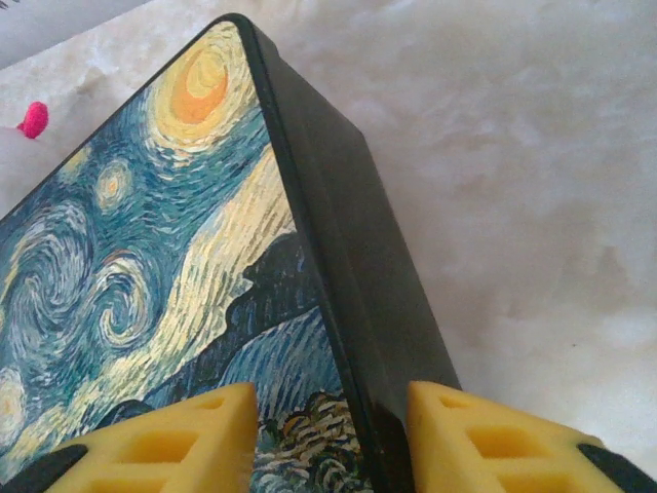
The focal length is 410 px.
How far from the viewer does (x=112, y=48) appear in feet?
1.109

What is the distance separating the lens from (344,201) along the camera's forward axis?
0.408ft

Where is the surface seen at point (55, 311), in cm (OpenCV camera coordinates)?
(-10.4, 2.3, 15.3)

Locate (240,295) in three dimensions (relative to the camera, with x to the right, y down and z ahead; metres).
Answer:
(-0.023, 0.012, 0.106)

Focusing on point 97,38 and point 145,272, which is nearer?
point 145,272

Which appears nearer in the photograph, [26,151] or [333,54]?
[333,54]

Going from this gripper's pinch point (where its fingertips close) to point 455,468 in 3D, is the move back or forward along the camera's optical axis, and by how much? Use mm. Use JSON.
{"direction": "back", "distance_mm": 32}

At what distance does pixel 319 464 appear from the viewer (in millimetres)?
88

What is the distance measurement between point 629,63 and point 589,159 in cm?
3.7

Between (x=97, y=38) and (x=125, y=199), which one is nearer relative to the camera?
(x=125, y=199)

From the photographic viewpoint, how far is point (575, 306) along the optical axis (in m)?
0.140

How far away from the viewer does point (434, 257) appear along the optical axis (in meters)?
0.169

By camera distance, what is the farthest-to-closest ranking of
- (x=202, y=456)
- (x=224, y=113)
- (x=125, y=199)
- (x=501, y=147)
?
1. (x=501, y=147)
2. (x=125, y=199)
3. (x=224, y=113)
4. (x=202, y=456)

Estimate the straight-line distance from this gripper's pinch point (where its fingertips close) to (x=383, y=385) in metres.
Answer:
0.013

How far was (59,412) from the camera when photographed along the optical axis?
0.467 ft

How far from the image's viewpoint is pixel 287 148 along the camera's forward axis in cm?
10.5

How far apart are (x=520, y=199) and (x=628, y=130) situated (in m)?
0.041

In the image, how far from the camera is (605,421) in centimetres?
13.1

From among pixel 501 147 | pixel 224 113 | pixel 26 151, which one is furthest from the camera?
pixel 26 151

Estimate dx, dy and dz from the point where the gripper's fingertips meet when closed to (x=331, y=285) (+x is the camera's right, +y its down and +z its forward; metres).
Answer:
(0.000, -0.027, 0.001)

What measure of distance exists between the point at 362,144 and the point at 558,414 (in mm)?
131

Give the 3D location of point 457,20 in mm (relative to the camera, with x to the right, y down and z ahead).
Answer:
(58, -104, 180)

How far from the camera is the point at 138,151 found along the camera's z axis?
13.9cm

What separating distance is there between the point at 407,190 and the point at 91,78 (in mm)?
319

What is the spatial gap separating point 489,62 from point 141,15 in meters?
0.290

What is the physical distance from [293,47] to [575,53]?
144mm

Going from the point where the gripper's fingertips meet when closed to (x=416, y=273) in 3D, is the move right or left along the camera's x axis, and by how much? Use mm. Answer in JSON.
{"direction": "right", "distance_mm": 36}
